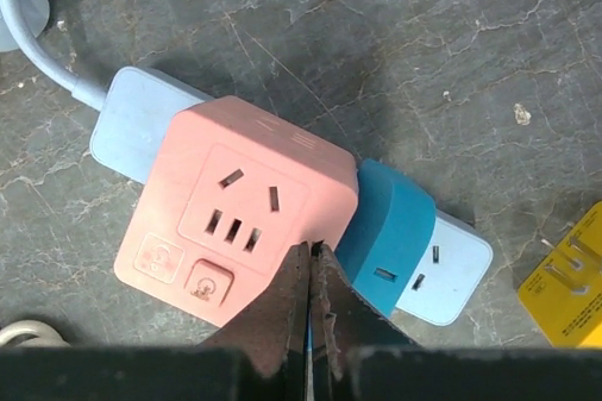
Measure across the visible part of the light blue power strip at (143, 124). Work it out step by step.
Physical size ~ 4.6 cm
Edges: (119, 173), (168, 75)
Apparent size = sqrt((168 - 119)**2 + (173 - 75)**2) = 110 px
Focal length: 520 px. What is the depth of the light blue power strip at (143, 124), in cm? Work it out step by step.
Distance = focal length * physical size / apparent size = 520 * 4.6 / 110 = 21.7 cm
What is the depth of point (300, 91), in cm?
22.9
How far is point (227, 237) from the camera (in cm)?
15.4
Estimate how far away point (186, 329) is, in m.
0.262
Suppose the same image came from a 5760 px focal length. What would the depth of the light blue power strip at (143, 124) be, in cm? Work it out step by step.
Distance = focal length * physical size / apparent size = 5760 * 4.6 / 110 = 240.9 cm
